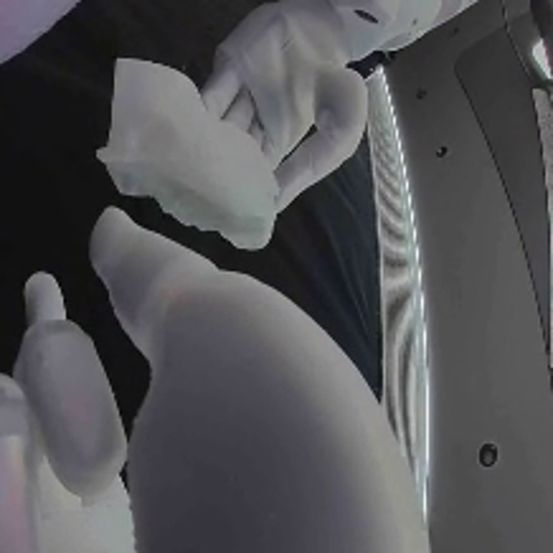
> By what amount is the spot at <386, 100> deeper than the spot at <396, 310>? Round it.
The additional distance from the camera to the spot at <386, 100>, beyond the spot at <396, 310>, is 96 centimeters.
> What is the depth value of the spot at <21, 183>? Round it.
The camera's distance to the spot at <21, 183> comes out to 52 centimeters.
> Of the two, the spot at <11, 282> and the spot at <8, 84>, which one is farther back?
Of the spot at <11, 282> and the spot at <8, 84>, the one farther from the camera is the spot at <8, 84>.
> So is the spot at <24, 209> further from the camera than 30 centimeters, would you say?
Yes
